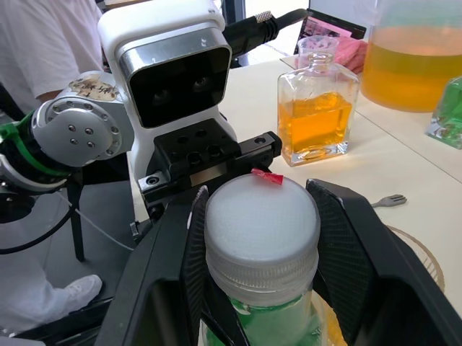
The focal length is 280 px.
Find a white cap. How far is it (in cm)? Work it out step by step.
Location: (262, 223)
Edges: (259, 306), (264, 180)
Apparent span = √((264 - 259)² + (306 - 180)²) = 126 px
True span ≈ 4.1 cm
Distance = focal length × true span / apparent span = 280 × 4.1 / 126 = 9.1 cm
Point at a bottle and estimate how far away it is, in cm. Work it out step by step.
Location: (318, 93)
Edges: (278, 100), (355, 100)
Apparent span = 355 - 278 = 77 px
True span ≈ 10.6 cm
Distance = focal length × true span / apparent span = 280 × 10.6 / 77 = 38.5 cm
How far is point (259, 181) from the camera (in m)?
0.102
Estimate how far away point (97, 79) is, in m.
0.204
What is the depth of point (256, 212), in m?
0.089
